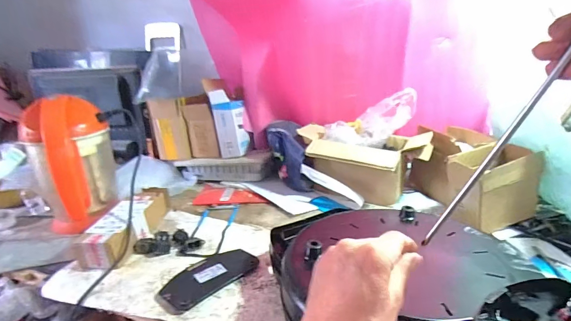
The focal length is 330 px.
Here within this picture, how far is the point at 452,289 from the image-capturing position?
0.382 metres

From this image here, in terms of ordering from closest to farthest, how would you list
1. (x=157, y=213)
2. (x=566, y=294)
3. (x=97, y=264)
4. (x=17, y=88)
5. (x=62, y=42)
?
(x=566, y=294)
(x=97, y=264)
(x=157, y=213)
(x=17, y=88)
(x=62, y=42)

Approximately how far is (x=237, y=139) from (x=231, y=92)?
0.216 meters

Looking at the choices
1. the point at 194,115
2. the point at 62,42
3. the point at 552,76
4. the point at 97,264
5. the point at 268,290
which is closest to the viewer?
the point at 552,76

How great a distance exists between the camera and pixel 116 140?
1064 millimetres

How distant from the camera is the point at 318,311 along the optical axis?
0.281 m

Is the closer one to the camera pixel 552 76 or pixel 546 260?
pixel 552 76

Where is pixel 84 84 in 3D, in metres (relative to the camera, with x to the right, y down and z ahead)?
(-0.612, -0.231, 1.021)

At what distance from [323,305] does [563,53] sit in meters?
0.263

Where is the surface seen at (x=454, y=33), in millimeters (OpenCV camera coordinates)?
(408, -307, 809)

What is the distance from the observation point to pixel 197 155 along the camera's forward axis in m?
1.004

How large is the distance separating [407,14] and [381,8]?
0.218 ft

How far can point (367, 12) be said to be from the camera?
721 millimetres

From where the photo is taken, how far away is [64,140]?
2.126ft

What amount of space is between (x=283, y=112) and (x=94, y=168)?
1.658ft

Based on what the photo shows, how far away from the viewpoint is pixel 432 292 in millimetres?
377

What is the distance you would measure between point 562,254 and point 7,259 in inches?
40.71

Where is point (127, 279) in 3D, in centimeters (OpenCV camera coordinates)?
(-27.6, 20.8, 58.5)

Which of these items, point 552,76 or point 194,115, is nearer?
point 552,76

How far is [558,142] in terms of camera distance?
23.12 inches

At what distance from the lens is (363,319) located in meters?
0.259

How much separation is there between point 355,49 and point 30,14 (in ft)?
5.320

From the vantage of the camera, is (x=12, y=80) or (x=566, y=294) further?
(x=12, y=80)
